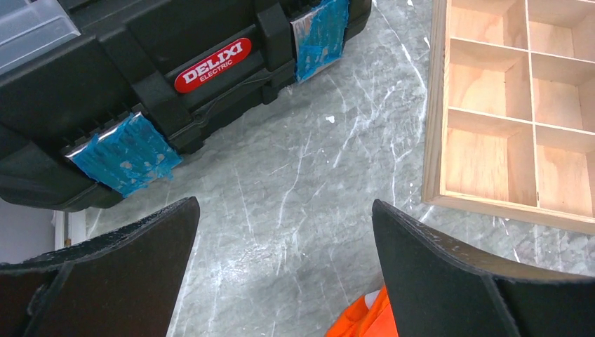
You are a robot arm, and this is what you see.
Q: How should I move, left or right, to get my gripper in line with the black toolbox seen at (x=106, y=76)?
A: left
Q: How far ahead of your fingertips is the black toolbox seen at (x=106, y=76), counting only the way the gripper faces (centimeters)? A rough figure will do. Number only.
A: 10
